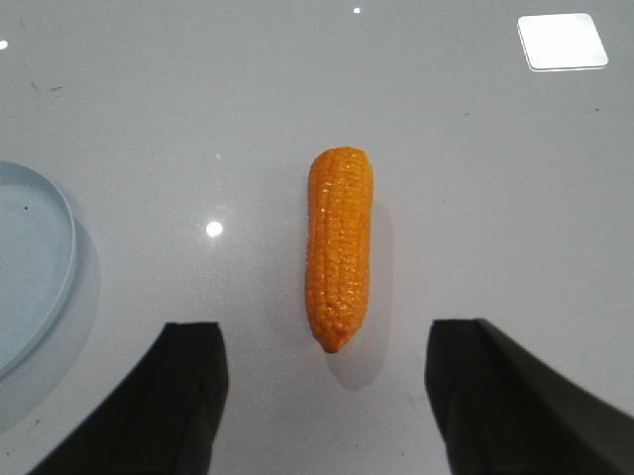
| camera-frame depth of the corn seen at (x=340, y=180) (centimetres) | 31 |
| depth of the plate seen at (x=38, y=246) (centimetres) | 35 |
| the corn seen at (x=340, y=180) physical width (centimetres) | 4 |
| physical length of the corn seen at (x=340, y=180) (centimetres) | 13 |
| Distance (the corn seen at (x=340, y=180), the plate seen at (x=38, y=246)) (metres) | 0.22 |
